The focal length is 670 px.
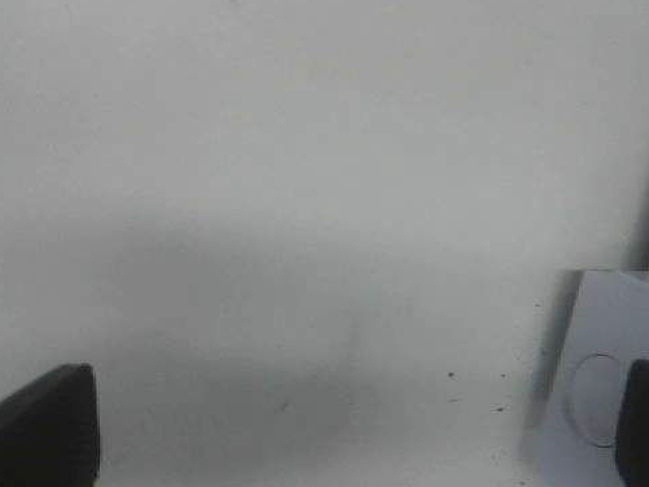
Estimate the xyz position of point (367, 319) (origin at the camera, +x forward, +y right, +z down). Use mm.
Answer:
(282, 18, 32)

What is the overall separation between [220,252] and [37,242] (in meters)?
0.061

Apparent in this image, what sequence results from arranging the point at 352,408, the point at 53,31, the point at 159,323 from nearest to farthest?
the point at 53,31
the point at 159,323
the point at 352,408

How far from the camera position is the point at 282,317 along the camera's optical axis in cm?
26.9

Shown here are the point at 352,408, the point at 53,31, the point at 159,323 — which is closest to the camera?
the point at 53,31

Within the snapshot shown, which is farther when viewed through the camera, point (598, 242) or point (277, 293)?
point (598, 242)

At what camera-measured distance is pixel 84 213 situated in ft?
0.777

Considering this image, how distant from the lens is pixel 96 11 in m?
0.223

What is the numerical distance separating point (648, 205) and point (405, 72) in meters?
0.141

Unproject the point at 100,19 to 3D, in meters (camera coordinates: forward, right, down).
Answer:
(0.224, -0.073, -0.073)

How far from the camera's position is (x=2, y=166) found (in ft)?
0.741

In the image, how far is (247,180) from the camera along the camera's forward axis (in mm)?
251

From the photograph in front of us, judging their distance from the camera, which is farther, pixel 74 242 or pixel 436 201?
pixel 436 201

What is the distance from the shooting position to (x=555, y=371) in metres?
0.321

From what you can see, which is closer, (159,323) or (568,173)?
(159,323)

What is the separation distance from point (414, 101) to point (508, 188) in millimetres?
59

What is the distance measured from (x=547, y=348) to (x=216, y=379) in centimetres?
15.5

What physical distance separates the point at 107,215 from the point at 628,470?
0.184 m

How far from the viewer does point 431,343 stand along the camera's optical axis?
29.5 cm

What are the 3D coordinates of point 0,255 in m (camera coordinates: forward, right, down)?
(0.232, -0.107, 0.004)

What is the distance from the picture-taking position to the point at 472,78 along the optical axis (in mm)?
268

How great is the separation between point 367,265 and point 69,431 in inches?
6.97

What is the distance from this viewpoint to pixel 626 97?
0.958 feet
